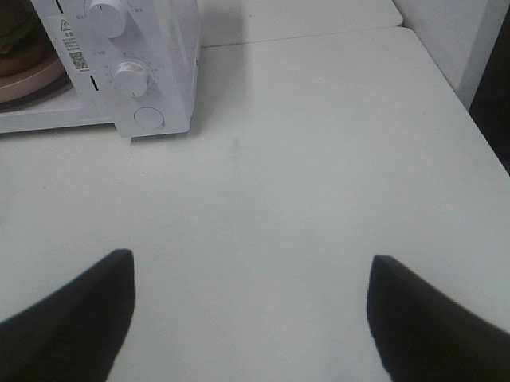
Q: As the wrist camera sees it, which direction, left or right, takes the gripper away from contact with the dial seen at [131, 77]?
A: Right
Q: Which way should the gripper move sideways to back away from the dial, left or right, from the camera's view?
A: Right
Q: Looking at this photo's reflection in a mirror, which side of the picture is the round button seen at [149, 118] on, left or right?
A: Right
